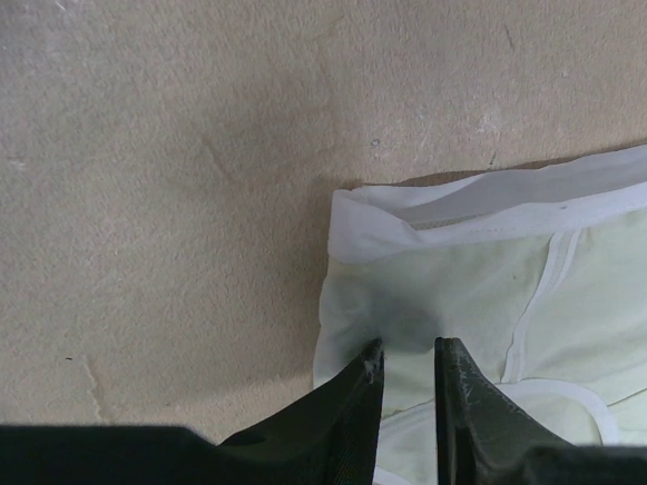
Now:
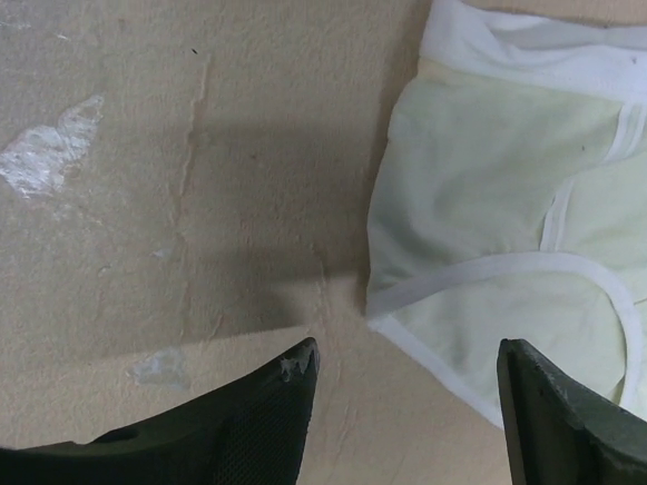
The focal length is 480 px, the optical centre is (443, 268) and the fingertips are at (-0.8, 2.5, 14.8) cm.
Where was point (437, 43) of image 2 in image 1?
[339, 249]
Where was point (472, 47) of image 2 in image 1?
[378, 240]
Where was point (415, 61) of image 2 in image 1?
[326, 261]
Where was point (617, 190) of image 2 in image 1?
[576, 309]
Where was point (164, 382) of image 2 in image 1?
out of view
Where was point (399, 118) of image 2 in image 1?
[325, 311]
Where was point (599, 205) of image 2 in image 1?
[556, 330]
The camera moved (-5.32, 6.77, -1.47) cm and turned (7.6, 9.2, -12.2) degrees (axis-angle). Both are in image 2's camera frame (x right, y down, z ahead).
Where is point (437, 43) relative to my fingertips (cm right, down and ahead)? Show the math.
In image 1: (339, 249)
Lens distortion: small
Without the rotation = (339, 249) rotated by (-7.6, -9.2, 12.2) degrees = (255, 282)
Shift in y = 282 - 43 = 239 px
Pixels from centre = 282 - 268 = 14 px
Depth = (focal length · move down - pixels from centre · move ahead) / shift = (480 · 6.77 - 14 · (-1.47)) / 239 = (3249.6 - (-20.58)) / 239 = 3270.18 / 239 = 13.7 cm
Right of the camera = (x - centre x) · depth / focal length = (437 - 443) · 13.7 / 480 = -0.2 cm
Down from the camera = (y - centre y) · depth / focal length = (43 - 268) · 13.7 / 480 = -6.4 cm
Offset = (right, down, depth) - fingertips = (-0.2, -6.4, 13.7) - (-0.8, 2.5, 14.8) = (0.6, -8.9, -1.1) cm
Would closing now pinch that exact spot? no
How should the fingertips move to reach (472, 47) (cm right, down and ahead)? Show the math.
In image 1: (378, 240)
Lens distortion: small
Without the rotation = (378, 240) rotated by (-7.6, -9.2, 12.2) degrees = (299, 282)
Shift in y = 282 - 47 = 235 px
Pixels from centre = 282 - 268 = 14 px
Depth = (focal length · move down - pixels from centre · move ahead) / shift = (480 · 6.77 - 14 · (-1.47)) / 235 = (3249.6 - (-20.58)) / 235 = 3270.18 / 235 = 13.9 cm
Right of the camera = (x - centre x) · depth / focal length = (472 - 443) · 13.9 / 480 = 0.8 cm
Down from the camera = (y - centre y) · depth / focal length = (47 - 268) · 13.9 / 480 = -6.4 cm
Offset = (right, down, depth) - fingertips = (0.8, -6.4, 13.9) - (-0.8, 2.5, 14.8) = (1.6, -8.9, -0.9) cm
Would closing now pinch that exact spot? no
